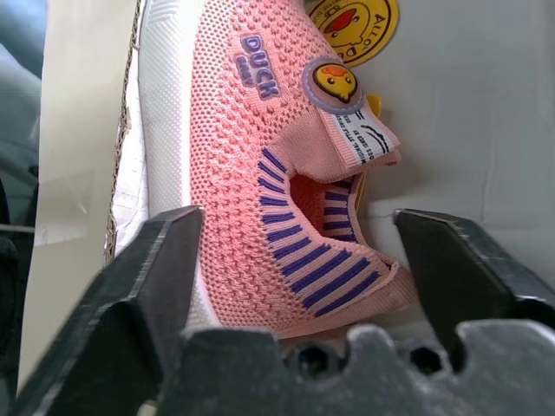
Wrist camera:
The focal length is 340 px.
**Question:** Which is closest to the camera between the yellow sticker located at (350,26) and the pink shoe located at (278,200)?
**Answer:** the pink shoe

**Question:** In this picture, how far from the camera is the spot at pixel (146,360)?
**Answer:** 6.5 centimeters

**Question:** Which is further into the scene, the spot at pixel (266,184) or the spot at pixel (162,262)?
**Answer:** the spot at pixel (266,184)

